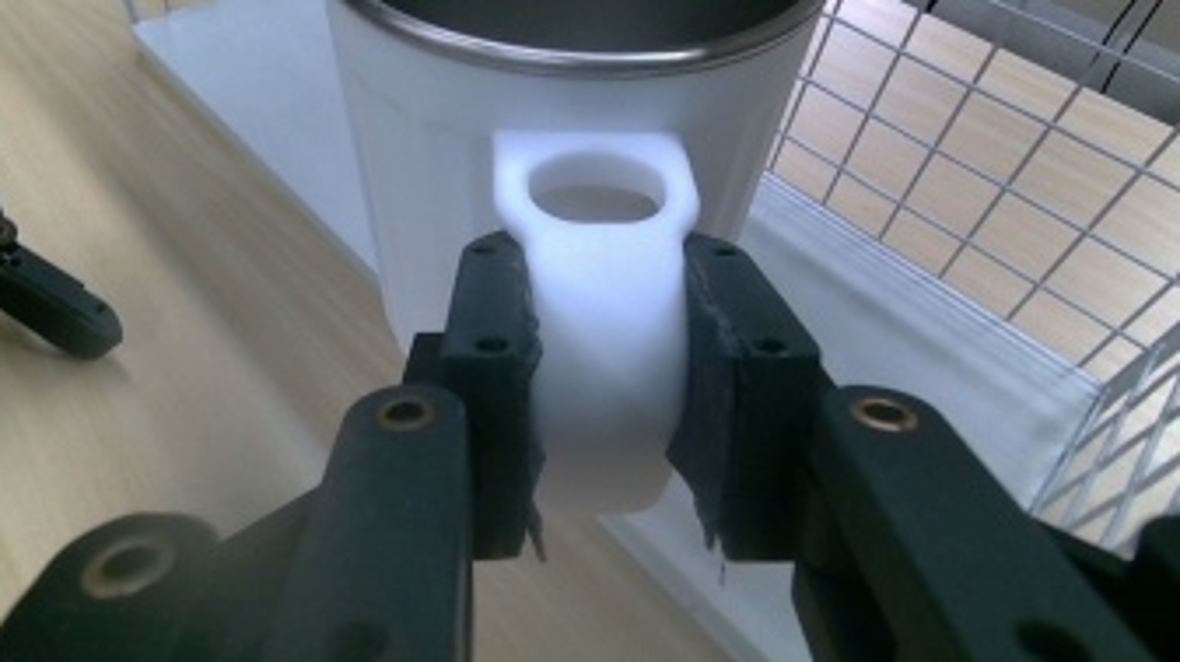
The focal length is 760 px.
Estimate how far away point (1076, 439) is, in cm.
23.7
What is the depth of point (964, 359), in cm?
25.6
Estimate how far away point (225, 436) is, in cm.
23.8
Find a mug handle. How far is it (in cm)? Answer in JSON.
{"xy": [611, 331], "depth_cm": 8.8}
